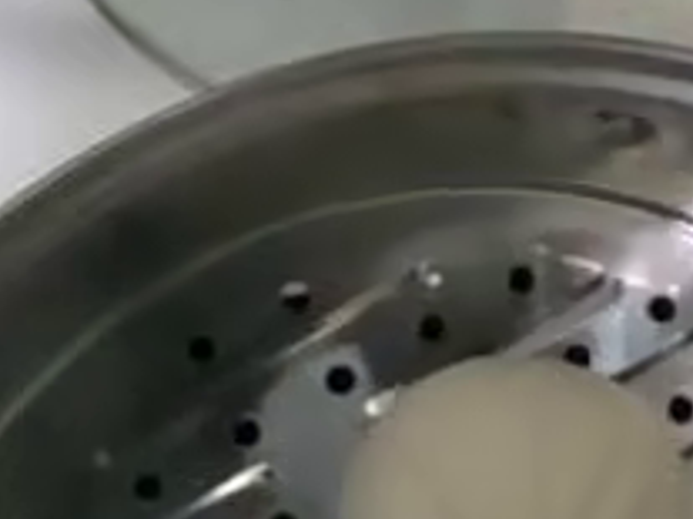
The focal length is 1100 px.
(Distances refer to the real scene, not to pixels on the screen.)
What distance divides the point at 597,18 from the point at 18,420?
0.294 m

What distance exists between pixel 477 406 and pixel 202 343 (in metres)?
0.068

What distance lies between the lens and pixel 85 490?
250 millimetres

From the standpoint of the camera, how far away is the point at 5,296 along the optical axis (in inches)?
7.71

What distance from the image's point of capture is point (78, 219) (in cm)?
19.4

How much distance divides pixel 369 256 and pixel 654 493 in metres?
0.086

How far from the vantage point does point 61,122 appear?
0.426 metres

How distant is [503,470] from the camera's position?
0.223m

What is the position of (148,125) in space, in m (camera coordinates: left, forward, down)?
(0.034, 0.198, -0.023)

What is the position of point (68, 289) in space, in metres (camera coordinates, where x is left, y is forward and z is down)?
(0.052, 0.215, 0.006)

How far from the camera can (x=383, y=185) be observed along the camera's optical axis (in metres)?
0.253

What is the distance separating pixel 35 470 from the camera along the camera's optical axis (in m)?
0.246

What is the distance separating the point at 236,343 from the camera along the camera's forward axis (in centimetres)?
25.7

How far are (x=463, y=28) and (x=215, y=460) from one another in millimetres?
244

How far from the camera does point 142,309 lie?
0.816 feet

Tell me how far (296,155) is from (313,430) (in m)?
0.067

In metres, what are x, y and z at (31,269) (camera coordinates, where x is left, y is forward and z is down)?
(0.053, 0.195, 0.002)
